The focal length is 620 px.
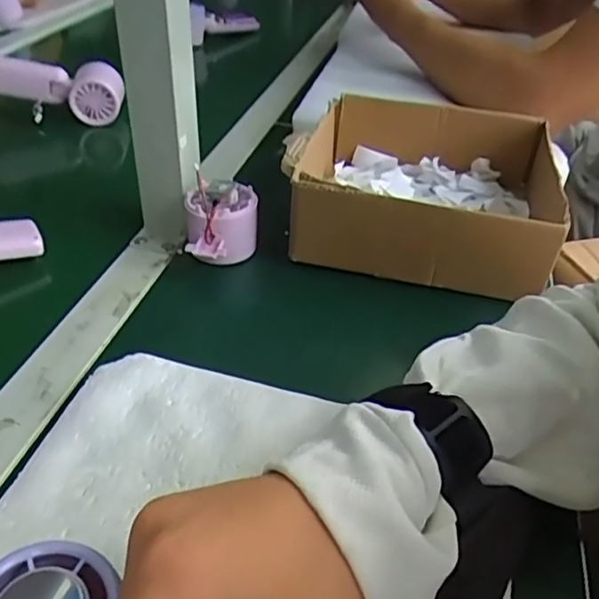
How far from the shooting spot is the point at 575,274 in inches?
20.36

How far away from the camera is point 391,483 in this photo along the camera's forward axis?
233mm

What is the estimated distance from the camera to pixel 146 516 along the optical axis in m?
0.218

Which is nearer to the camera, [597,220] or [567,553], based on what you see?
[567,553]

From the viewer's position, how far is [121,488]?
12.67 inches

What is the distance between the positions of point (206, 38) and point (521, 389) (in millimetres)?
818

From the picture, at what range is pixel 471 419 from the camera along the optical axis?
0.269 m

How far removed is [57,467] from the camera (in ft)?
1.082

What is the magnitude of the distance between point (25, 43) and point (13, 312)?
2.028 ft

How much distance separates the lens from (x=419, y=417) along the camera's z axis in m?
0.259

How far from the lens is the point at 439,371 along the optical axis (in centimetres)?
30.2

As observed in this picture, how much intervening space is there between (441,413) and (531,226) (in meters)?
0.216

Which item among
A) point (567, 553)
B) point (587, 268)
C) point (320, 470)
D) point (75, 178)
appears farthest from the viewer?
point (75, 178)

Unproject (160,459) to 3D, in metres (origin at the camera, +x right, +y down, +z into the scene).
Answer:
(-0.075, 0.086, 0.336)

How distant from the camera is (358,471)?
235 millimetres

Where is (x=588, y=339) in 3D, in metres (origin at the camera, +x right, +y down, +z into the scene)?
(0.144, 0.020, 0.310)

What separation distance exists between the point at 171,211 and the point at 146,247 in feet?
0.124

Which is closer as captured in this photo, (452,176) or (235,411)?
(235,411)

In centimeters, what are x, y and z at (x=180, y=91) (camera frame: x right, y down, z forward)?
(-8.7, -15.3, 45.7)

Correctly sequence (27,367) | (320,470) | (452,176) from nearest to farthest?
(320,470) → (27,367) → (452,176)

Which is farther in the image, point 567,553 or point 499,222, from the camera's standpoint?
point 499,222

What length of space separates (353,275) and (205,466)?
0.210 m

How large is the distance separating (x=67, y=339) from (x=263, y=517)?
258mm
